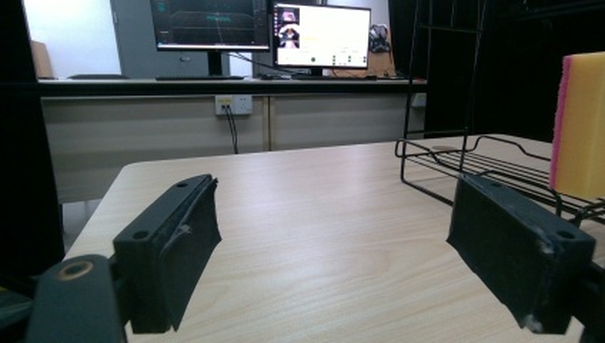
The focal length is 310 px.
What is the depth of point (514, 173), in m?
0.447
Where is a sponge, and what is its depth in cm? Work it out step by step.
Position in the image: (581, 129)
Opposite edges: (576, 55), (576, 196)
Size in pixels = 196 − 55 = 141 px
True size ≈ 11.5 cm
Distance = focal length × true size / size in pixels = 310 × 11.5 / 141 = 25.3 cm
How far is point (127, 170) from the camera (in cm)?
43.5
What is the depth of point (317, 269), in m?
0.226
